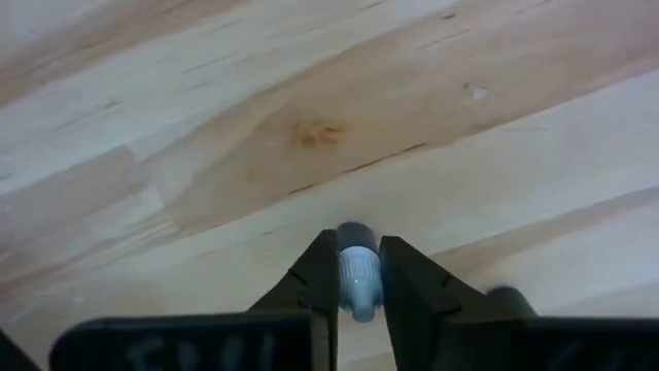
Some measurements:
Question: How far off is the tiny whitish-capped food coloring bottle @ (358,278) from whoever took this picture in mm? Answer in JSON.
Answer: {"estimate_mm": 95}

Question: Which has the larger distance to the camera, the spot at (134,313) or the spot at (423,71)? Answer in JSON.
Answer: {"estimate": "spot at (134,313)"}

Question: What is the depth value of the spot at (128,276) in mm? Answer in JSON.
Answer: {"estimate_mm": 149}

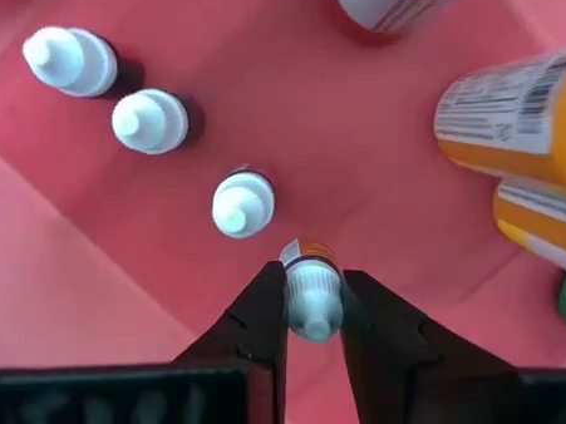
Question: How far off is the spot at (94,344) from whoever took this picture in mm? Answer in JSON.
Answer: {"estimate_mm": 165}

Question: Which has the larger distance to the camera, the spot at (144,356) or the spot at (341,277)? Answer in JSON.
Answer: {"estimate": "spot at (144,356)"}

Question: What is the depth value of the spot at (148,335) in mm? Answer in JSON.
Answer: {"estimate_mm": 163}

